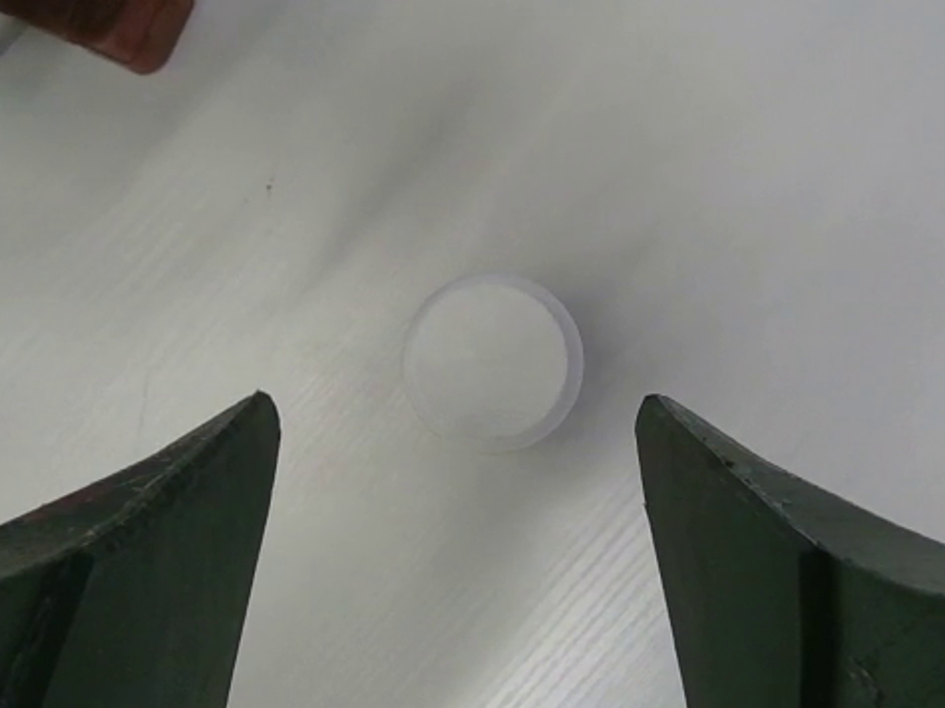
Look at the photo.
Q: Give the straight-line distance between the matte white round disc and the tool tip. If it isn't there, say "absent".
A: 0.049 m.
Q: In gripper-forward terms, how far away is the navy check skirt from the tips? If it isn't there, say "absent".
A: absent
